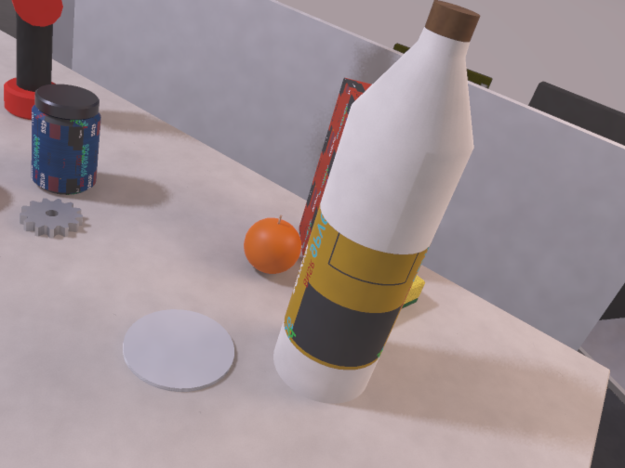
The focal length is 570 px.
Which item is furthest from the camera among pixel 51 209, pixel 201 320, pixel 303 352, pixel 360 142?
pixel 51 209

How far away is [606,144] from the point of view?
0.864 m

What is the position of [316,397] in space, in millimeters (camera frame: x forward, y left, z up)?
(465, -4, -135)

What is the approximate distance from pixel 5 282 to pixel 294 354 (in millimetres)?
257

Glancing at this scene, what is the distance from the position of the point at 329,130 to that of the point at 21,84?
16.35 inches

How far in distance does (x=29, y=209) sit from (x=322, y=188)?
0.970 ft

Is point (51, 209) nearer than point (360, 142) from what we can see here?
No

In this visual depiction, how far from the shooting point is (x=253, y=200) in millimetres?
720

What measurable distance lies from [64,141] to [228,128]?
2.244 feet

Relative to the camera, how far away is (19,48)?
0.706 m

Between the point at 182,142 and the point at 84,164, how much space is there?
0.214 m

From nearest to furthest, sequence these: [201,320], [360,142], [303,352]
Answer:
[360,142]
[303,352]
[201,320]

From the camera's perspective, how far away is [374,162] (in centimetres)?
36.2

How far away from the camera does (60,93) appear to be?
58.6 cm

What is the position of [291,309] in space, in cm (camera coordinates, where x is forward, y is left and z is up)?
(45.8, 1.7, -6.1)

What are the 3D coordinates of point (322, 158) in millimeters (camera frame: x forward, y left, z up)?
(629, -11, 84)

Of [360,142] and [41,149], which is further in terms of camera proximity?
[41,149]

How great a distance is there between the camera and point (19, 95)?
721 mm

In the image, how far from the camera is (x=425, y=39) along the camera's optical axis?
13.77 inches

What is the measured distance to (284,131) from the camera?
1.171 m

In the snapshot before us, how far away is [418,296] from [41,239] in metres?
0.389

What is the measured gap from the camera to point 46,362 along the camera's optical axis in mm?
429
